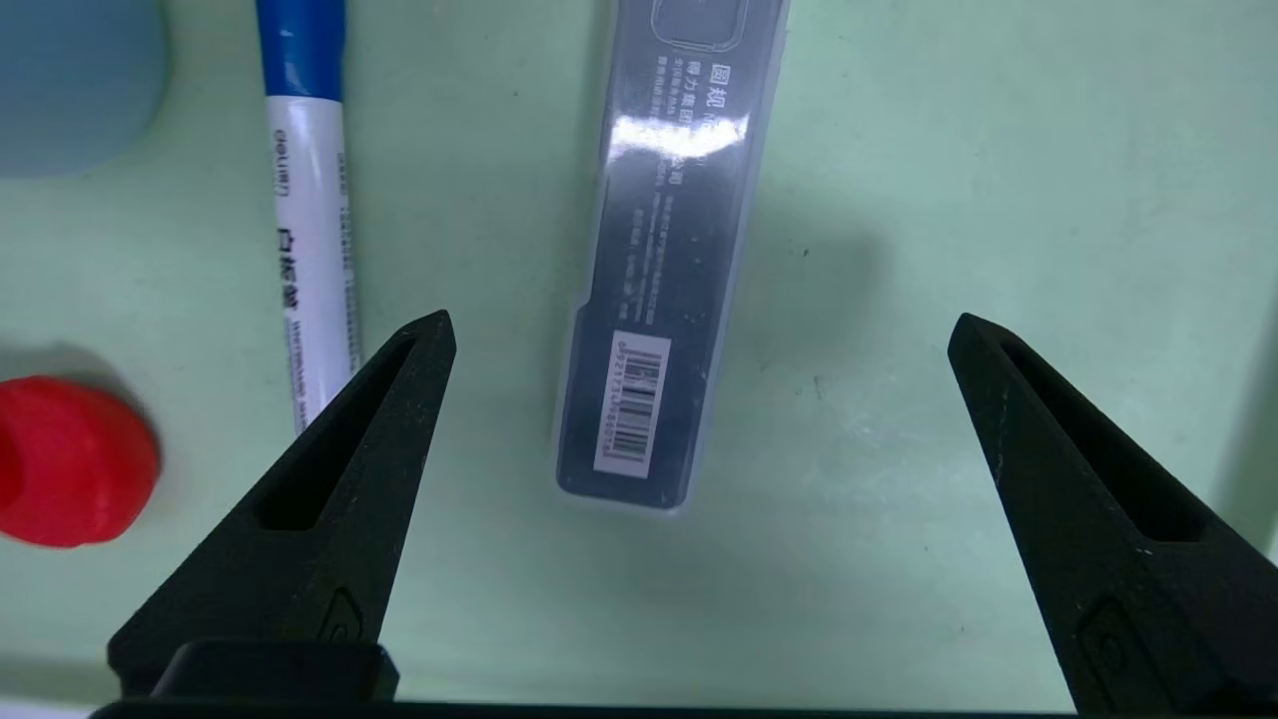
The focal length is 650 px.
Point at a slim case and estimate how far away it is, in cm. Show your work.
Pixel: (664, 260)
Opposite edges: (596, 237), (736, 257)
Size in the image = √((736 - 596)² + (257 - 237)²) = 141 px
Real size ≈ 3.1 cm
Depth = focal length × real size / size in the image = 650 × 3.1 / 141 = 14.3 cm
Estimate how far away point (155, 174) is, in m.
0.160
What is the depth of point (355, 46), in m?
0.150
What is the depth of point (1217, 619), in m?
0.068
